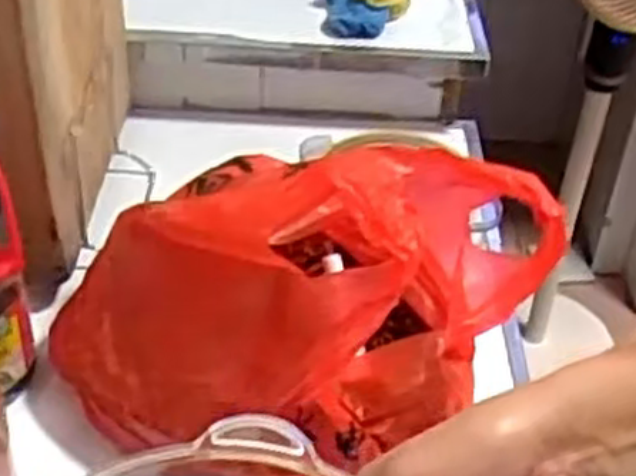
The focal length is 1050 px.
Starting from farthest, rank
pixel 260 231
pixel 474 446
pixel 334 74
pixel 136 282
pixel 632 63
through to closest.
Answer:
pixel 632 63 > pixel 334 74 > pixel 136 282 > pixel 260 231 > pixel 474 446

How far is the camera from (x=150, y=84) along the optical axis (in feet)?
4.01

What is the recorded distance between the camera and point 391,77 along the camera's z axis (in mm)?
1187

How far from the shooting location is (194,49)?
1.18m

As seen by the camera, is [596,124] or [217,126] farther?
[596,124]

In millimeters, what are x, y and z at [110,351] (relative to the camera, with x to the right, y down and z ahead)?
(-154, 84, 789)

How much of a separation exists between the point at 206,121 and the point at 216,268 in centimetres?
51.6

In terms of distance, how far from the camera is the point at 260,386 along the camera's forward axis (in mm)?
746

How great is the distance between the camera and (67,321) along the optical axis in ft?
2.79

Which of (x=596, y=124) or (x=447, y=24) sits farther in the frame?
(x=596, y=124)

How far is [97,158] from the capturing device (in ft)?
3.39

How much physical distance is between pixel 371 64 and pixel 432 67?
0.07m

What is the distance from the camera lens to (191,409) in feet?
2.46

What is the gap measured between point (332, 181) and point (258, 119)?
1.835ft

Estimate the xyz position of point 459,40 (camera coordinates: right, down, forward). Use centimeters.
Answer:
(16.4, -22.9, 121.6)

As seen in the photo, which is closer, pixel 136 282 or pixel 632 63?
pixel 136 282

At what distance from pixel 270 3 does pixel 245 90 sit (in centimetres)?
12.9

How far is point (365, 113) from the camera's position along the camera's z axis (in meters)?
1.21

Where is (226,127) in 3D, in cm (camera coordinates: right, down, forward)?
(-10.7, -12.9, 123.0)

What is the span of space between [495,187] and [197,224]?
24.7 centimetres

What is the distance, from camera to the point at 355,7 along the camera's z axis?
1.16 meters

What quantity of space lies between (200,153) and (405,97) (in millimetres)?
249

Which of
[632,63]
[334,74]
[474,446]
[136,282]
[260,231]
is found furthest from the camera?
[632,63]
